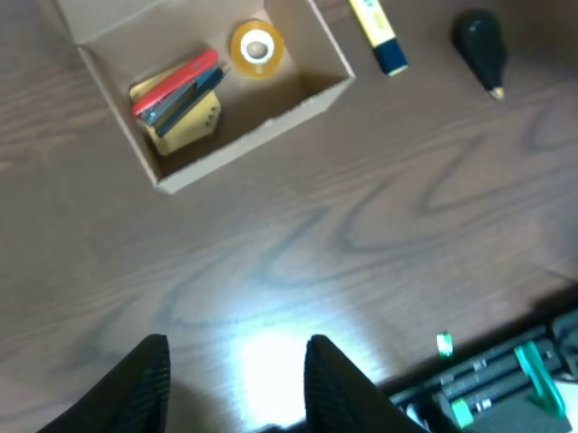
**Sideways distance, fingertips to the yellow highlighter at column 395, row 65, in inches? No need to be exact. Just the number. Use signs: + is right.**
7

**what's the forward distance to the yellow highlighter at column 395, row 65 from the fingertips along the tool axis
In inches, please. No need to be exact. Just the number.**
15

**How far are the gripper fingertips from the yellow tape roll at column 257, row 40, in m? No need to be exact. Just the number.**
0.38

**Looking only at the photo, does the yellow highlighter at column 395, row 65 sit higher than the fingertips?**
yes

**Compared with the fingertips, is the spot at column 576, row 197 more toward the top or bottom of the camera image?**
top

